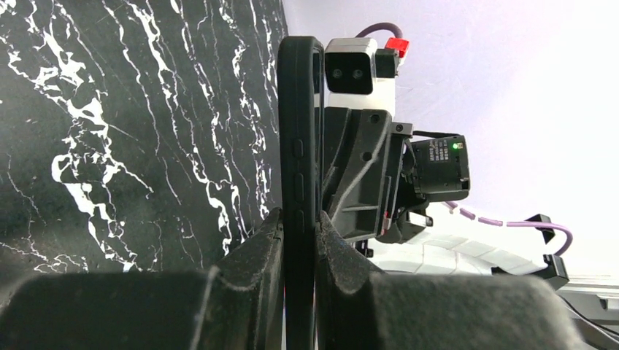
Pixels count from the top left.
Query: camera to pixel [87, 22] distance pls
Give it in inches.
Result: 10.0
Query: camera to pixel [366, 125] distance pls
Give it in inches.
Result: 9.5
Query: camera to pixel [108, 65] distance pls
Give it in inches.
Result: 10.6
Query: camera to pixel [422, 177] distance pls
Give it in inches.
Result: 12.2
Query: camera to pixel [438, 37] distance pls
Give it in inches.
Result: 23.9
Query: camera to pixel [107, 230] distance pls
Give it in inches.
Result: 10.2
